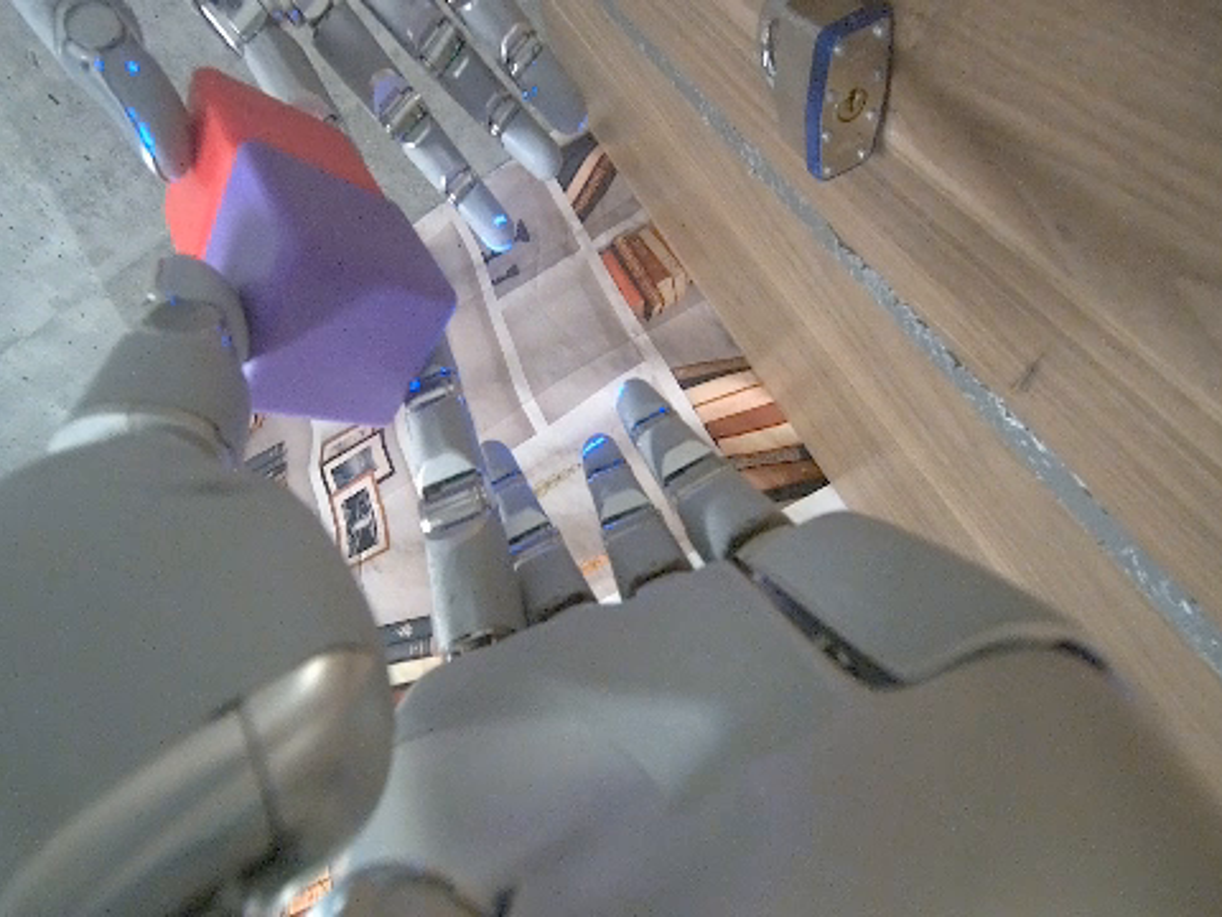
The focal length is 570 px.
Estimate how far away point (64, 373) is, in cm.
89.1
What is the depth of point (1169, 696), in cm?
22.4
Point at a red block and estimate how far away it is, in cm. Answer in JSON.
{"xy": [238, 113], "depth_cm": 13.9}
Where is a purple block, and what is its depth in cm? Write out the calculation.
Position in the image: (322, 255)
Endpoints: (264, 412), (363, 191)
Size in the image = √((363 - 264)² + (412 - 191)²) = 242 px
True size ≈ 5.2 cm
Depth = focal length · true size / size in the image = 570 · 5.2 / 242 = 12.2 cm
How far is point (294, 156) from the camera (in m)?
0.130
